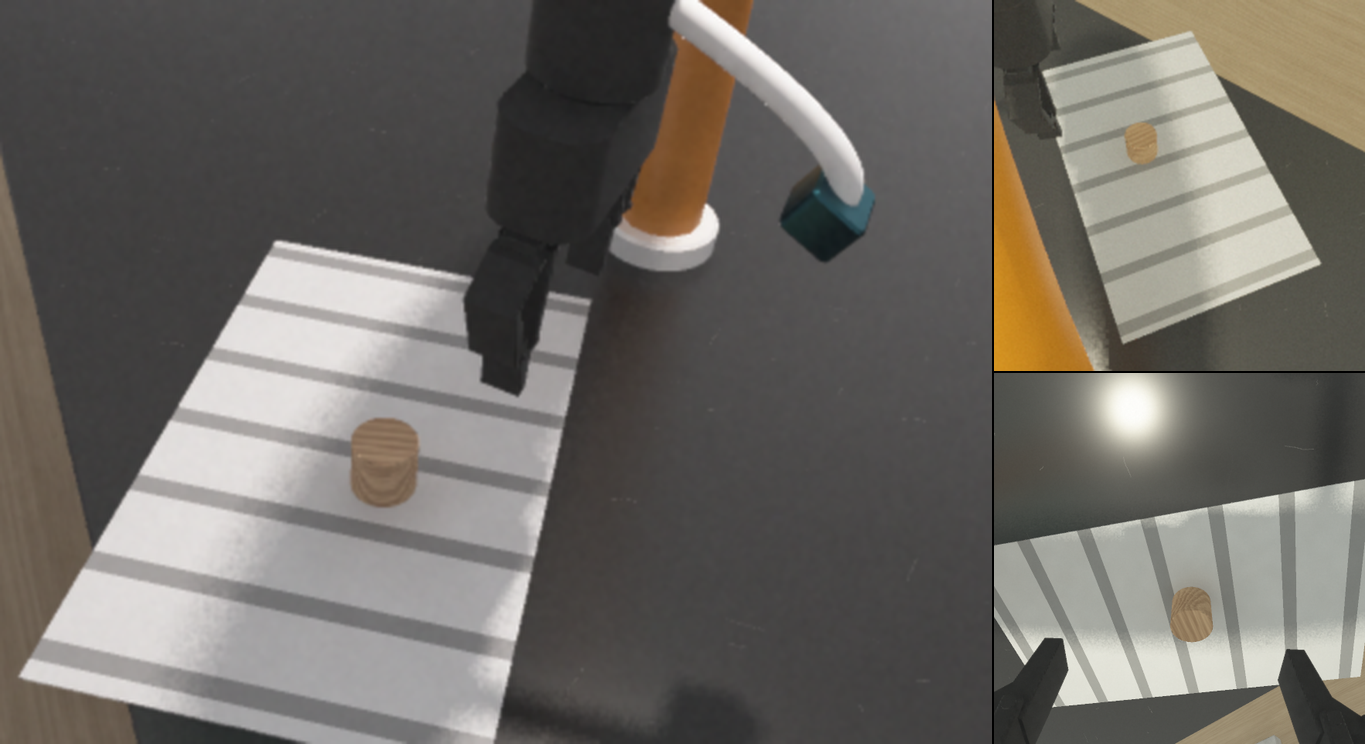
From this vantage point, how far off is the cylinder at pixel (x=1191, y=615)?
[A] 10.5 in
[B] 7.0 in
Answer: [A]
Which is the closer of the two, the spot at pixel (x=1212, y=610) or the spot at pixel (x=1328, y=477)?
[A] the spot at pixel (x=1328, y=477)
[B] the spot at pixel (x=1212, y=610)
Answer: [A]
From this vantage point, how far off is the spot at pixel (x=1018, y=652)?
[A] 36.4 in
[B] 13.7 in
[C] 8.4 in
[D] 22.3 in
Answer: [B]
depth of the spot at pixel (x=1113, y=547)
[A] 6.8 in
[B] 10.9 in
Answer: [B]
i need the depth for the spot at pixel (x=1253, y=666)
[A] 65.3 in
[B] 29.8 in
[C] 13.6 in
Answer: [C]
